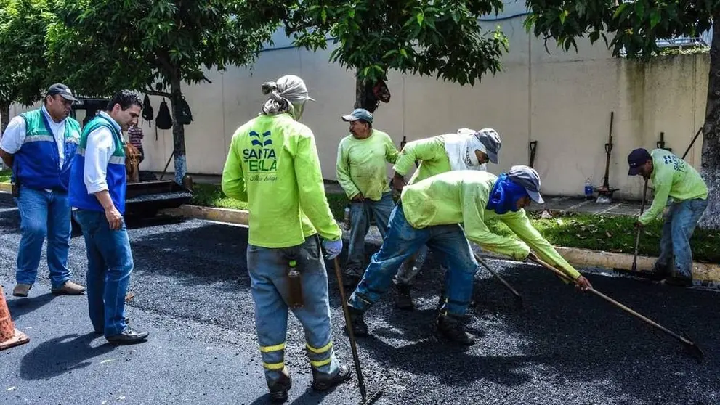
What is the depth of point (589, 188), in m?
10.797
